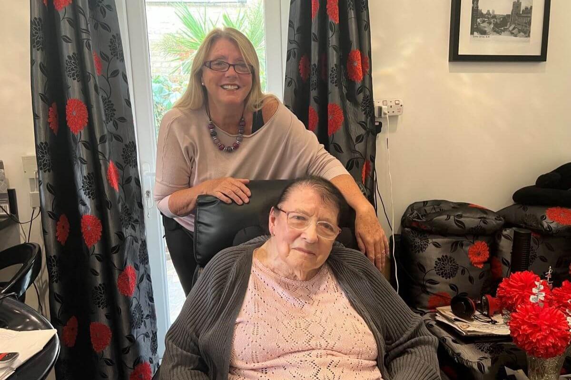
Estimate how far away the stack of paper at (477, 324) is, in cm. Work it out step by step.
Edges: (434, 317), (509, 329)
Physical span ≈ 30.8 cm
Span in pixels = √((509 - 434)² + (329 - 317)²) = 76 px
Focal length ≈ 390 px
Depth = focal length · physical span / span in pixels = 390 · 30.8 / 76 = 158.1 cm
